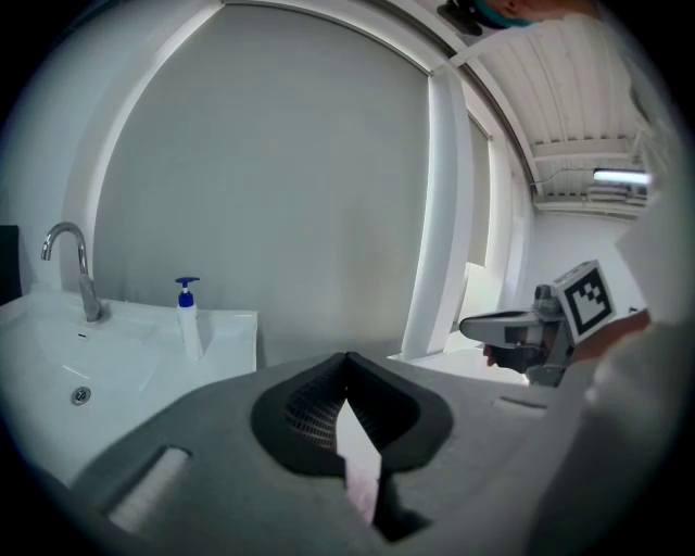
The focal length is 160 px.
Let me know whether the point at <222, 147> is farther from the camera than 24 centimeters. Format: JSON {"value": true}
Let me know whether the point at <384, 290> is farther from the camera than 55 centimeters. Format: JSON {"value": true}
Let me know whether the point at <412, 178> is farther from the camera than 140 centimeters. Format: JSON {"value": false}
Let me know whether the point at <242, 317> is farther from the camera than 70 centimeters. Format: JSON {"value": false}
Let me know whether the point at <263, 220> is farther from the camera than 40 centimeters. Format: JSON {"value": true}
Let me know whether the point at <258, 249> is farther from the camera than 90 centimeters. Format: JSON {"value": false}
